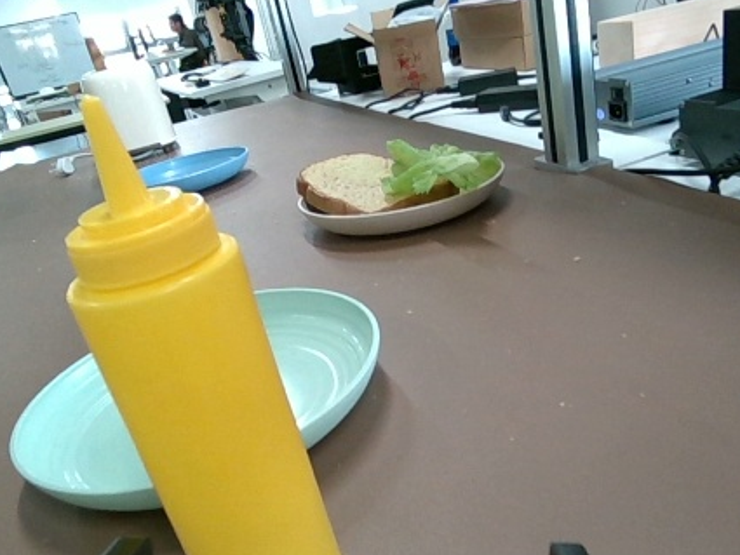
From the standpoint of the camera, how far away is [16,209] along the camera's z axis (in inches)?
42.03

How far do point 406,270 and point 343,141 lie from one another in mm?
563

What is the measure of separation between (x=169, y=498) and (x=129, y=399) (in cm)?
3.7

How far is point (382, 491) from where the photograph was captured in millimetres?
285

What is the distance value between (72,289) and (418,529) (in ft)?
0.52

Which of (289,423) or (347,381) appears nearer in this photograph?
(289,423)

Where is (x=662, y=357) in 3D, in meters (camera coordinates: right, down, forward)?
(0.147, 0.040, 0.330)

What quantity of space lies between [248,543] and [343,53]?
4.713 feet

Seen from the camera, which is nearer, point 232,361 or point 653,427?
point 232,361

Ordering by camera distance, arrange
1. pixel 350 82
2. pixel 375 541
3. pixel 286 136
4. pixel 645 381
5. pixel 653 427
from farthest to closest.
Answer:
pixel 350 82
pixel 286 136
pixel 645 381
pixel 653 427
pixel 375 541

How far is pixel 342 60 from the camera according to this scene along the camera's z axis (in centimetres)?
153.3

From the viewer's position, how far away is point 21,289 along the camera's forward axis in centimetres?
67.3

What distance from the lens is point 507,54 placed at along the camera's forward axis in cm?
142.6

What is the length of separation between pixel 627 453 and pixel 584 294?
15.3cm

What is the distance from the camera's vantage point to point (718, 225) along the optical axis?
1.524ft

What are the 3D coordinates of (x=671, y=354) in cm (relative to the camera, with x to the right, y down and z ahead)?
(15.2, 3.9, 33.2)

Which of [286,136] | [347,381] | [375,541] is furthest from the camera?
[286,136]

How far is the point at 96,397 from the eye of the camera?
1.310ft

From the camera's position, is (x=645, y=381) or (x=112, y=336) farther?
(x=645, y=381)

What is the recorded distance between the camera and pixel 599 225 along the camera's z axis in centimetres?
51.0

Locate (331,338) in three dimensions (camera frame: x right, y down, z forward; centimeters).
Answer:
(-2.2, 3.7, 40.1)

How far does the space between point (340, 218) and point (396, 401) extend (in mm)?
255

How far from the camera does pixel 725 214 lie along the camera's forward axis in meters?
0.48
